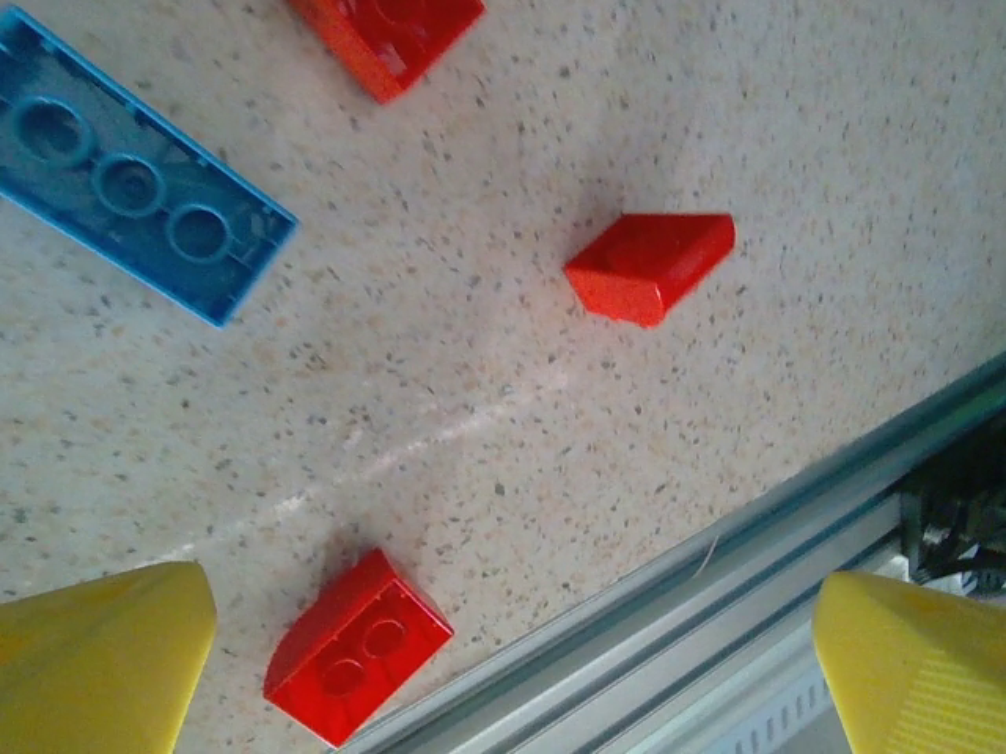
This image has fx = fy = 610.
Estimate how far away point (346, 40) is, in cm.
14.4
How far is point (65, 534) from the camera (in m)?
0.157
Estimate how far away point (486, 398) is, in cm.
20.3
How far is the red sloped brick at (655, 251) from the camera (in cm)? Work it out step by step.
Physical size ≈ 4.4 cm
Edges: (594, 313), (693, 214)
Size in pixels = √((693 − 594)² + (313 − 214)²) = 140 px
Distance from the camera = focal length × physical size ÷ size in pixels = 610 × 4.4 ÷ 140 = 19.2 cm
